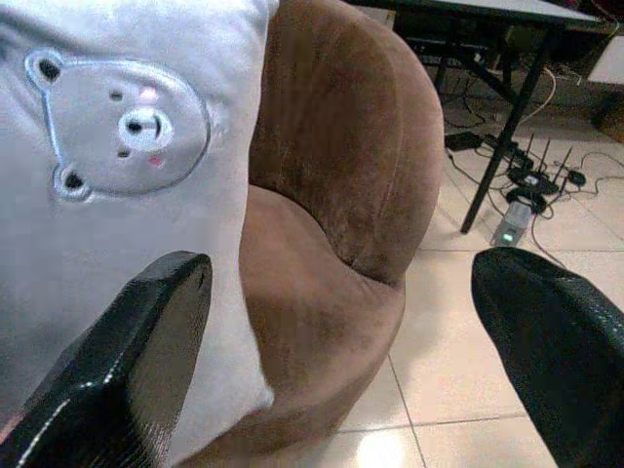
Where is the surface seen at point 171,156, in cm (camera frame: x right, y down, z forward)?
(-8.1, -4.3, 23.5)

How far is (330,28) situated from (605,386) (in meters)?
0.760

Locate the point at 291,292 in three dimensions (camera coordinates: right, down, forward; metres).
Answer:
(-0.026, 0.096, 0.604)

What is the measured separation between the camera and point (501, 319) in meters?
0.091

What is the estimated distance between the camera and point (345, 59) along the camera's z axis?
2.253 ft

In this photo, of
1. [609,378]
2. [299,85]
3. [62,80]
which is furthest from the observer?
[299,85]

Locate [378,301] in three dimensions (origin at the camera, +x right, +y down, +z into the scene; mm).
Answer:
(117, 120, 657)

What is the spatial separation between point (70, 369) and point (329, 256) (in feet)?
2.136

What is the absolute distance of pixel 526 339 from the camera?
0.270 ft

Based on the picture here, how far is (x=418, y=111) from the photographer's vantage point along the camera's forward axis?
0.601 meters

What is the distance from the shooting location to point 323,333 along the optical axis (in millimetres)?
574

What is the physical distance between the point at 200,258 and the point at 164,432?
1.54 inches

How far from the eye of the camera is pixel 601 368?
0.208ft

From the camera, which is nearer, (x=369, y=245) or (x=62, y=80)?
(x=62, y=80)

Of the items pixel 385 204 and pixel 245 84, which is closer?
pixel 245 84

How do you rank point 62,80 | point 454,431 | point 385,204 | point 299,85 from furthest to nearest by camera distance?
point 454,431, point 299,85, point 385,204, point 62,80

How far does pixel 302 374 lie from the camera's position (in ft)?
1.750

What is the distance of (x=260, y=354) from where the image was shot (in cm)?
52.7

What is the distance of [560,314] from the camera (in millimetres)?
71

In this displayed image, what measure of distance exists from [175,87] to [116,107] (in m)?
0.034

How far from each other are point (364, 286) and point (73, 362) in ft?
2.060

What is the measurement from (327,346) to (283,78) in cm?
49.1
